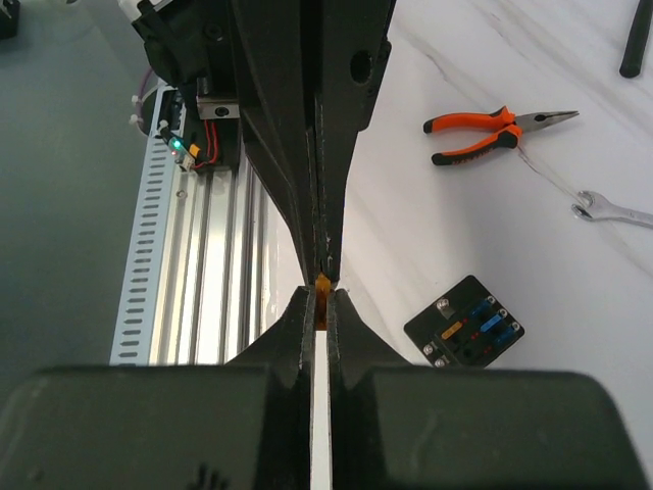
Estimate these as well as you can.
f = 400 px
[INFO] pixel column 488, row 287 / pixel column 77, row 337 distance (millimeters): 410
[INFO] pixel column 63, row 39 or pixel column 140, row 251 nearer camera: pixel column 140, row 251
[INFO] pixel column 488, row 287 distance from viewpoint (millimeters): 374
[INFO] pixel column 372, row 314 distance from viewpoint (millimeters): 378
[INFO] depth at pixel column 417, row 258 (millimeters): 394
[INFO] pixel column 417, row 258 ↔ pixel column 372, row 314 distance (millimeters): 71
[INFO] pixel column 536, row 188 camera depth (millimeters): 408
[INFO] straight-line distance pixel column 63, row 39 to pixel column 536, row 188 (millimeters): 697
